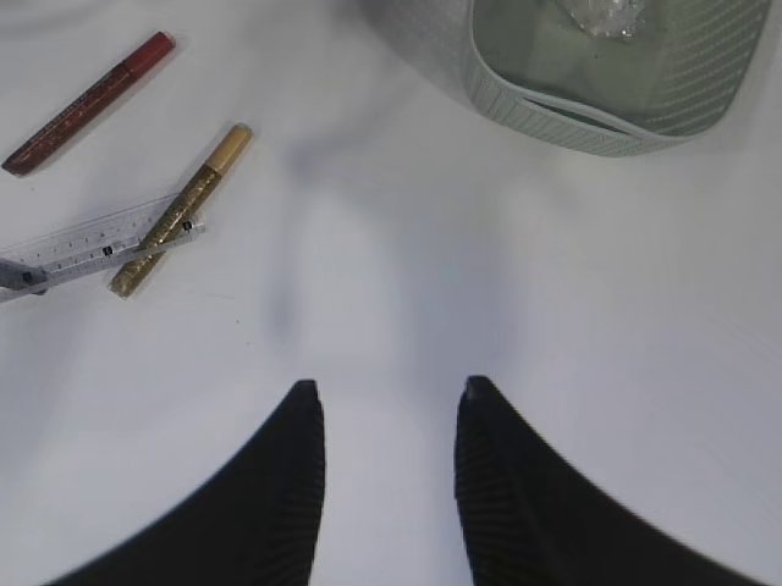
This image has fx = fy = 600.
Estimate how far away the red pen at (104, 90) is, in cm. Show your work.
Real size ≈ 13.1 cm
Edges: (10, 172), (168, 36)
Apparent size = √((168 − 10)² + (172 − 36)²) = 208 px
Depth = focal length × real size ÷ apparent size = 600 × 13.1 ÷ 208 = 37.8 cm
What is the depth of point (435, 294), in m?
0.391
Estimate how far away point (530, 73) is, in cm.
40.3
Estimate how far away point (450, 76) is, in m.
0.403
